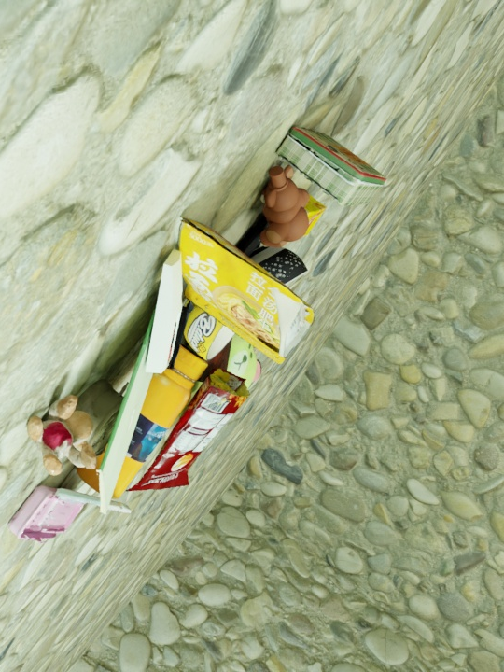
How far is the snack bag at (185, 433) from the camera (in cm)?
124.7
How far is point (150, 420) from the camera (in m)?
1.181
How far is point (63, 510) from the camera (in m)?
1.153
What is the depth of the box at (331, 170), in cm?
114.8
